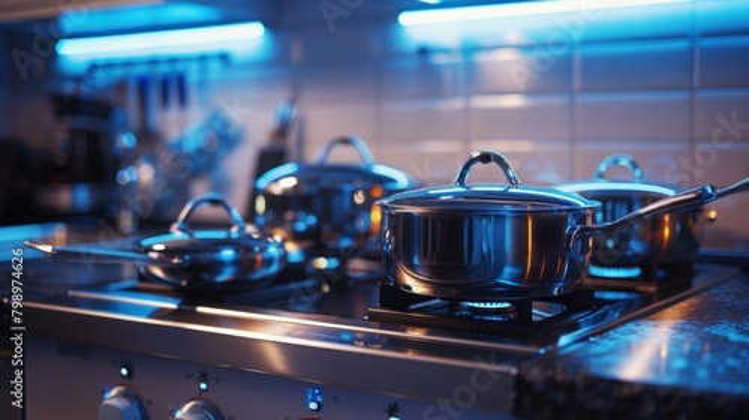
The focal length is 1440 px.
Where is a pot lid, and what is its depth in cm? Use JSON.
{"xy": [487, 194], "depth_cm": 143.3}
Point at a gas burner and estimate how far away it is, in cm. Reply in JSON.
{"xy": [481, 311], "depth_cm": 148.6}
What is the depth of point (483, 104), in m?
2.027
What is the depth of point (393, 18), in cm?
211.6
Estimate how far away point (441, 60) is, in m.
2.067
